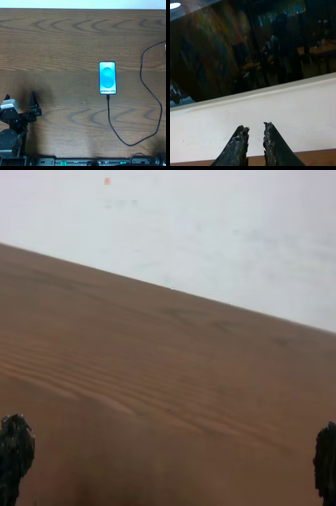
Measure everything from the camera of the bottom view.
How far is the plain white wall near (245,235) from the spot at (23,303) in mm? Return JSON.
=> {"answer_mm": 394}
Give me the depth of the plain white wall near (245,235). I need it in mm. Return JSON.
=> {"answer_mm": 549}
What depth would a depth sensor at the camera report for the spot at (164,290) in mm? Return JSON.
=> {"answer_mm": 608}
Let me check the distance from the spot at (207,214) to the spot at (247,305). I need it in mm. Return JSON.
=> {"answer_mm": 196}
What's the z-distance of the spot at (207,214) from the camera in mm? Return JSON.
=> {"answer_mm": 540}
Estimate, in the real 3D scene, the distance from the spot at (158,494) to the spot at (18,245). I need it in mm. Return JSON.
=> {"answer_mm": 567}
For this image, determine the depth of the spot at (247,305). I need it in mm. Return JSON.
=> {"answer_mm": 616}
